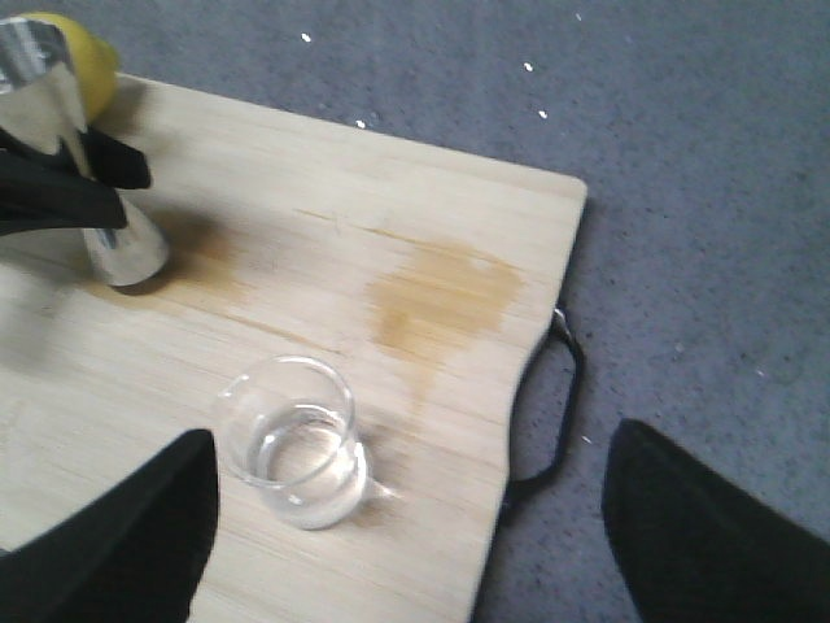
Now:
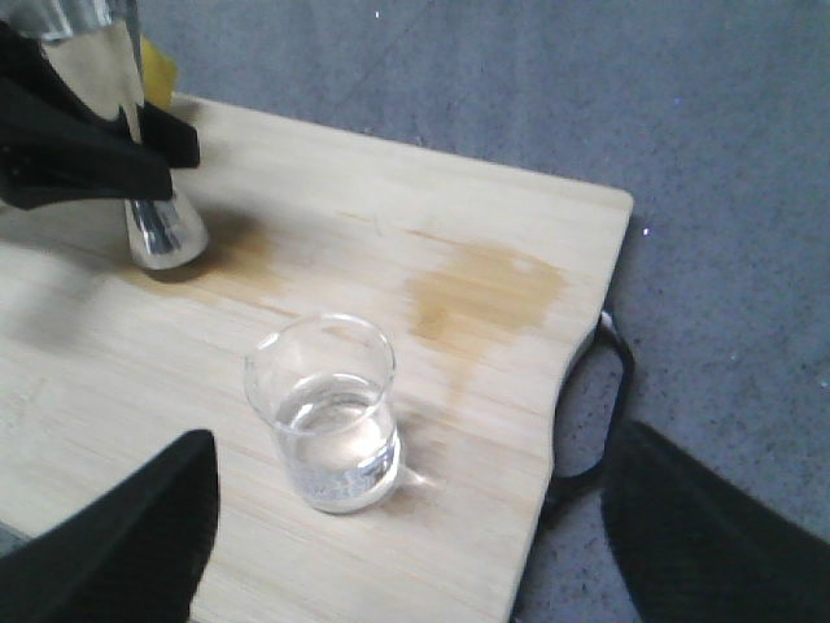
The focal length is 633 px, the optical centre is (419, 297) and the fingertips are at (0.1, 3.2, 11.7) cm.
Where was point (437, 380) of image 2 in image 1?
[400, 390]
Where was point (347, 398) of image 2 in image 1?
[314, 417]
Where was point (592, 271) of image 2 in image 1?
[546, 269]
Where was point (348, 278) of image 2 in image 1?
[310, 283]
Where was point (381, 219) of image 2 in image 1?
[340, 217]
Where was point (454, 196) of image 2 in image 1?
[412, 189]
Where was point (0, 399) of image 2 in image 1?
out of view
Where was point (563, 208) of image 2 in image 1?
[519, 199]
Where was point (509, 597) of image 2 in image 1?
[469, 603]
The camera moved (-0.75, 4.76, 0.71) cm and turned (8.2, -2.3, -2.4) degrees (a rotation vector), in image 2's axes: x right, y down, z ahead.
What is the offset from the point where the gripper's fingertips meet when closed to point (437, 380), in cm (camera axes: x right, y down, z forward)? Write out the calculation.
In image 1: (400, 390)
Lens distortion: small
Without the rotation = (400, 390) rotated by (-8.2, 2.3, 2.4) degrees = (419, 485)
Shift in y = 485 - 380 = 105 px
Pixels from centre = 485 - 297 = 188 px
Depth = (focal length × move down - pixels from centre × move ahead) / shift = (633 × 4.76 - 188 × 0.71) / 105 = (3013.08 - 133.48) / 105 = 2879.6 / 105 = 27.4 cm
Right of the camera = (x - centre x) × depth / focal length = (437 - 419) × 27.4 / 633 = 0.8 cm
Down from the camera = (y - centre y) × depth / focal length = (380 - 297) × 27.4 / 633 = 3.6 cm
Offset = (right, down, depth) - fingertips = (0.8, 3.6, 27.4) - (0.1, 3.2, 11.7) = (0.7, 0.4, 15.7) cm
Between the fingers? no
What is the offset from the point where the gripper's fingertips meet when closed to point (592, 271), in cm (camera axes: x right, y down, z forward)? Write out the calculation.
In image 1: (546, 269)
Lens distortion: small
Without the rotation = (546, 269) rotated by (-8.2, 2.3, 2.4) degrees = (573, 366)
Shift in y = 366 - 271 = 95 px
Pixels from centre = 366 - 297 = 69 px
Depth = (focal length × move down - pixels from centre × move ahead) / shift = (633 × 4.76 - 69 × 0.71) / 95 = (3013.08 - 48.99) / 95 = 2964.09 / 95 = 31.2 cm
Right of the camera = (x - centre x) × depth / focal length = (592 - 419) × 31.2 / 633 = 8.5 cm
Down from the camera = (y - centre y) × depth / focal length = (271 - 297) × 31.2 / 633 = -1.3 cm
Offset = (right, down, depth) - fingertips = (8.5, -1.3, 31.2) - (0.1, 3.2, 11.7) = (8.4, -4.5, 19.5) cm
Between the fingers? no
